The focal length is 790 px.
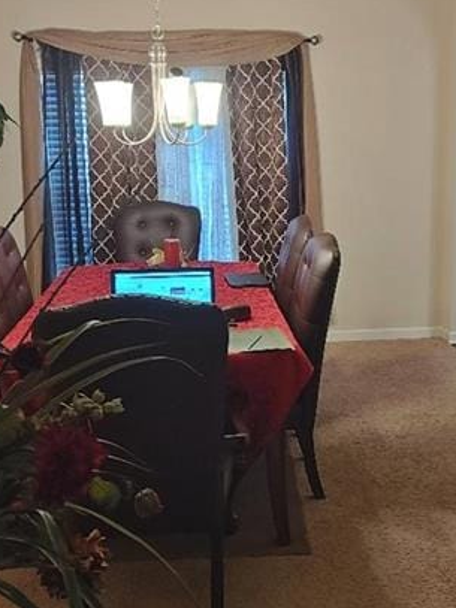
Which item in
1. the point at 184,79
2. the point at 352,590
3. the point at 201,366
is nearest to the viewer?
the point at 201,366

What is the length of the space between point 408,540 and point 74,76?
11.8ft

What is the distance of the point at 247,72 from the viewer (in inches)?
203

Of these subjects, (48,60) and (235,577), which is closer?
(235,577)

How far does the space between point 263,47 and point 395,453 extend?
9.17ft

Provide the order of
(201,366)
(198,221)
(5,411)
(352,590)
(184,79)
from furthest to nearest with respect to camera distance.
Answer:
(198,221) → (184,79) → (352,590) → (201,366) → (5,411)

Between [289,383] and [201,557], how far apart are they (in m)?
0.69

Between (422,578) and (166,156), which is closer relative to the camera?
(422,578)

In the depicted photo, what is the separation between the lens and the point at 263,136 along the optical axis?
5.23 m

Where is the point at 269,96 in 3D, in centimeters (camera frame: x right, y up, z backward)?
(28, 136, -519)

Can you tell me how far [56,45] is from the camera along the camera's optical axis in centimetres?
496

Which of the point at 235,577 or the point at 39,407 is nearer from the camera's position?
the point at 39,407

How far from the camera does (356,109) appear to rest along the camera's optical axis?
5.24 metres

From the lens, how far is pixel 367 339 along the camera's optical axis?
5519 mm

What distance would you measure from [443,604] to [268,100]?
360 centimetres

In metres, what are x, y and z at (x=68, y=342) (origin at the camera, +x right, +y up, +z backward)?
(-0.21, -0.05, -1.06)

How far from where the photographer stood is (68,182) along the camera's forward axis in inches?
203

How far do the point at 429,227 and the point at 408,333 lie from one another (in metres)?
0.76

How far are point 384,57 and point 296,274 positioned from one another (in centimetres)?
247

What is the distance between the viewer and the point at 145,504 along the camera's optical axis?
1057 mm

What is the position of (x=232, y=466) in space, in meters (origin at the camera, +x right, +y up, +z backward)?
(0.02, -0.53, -2.57)

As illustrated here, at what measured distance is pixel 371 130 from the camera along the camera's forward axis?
528cm

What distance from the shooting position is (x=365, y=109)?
524 cm
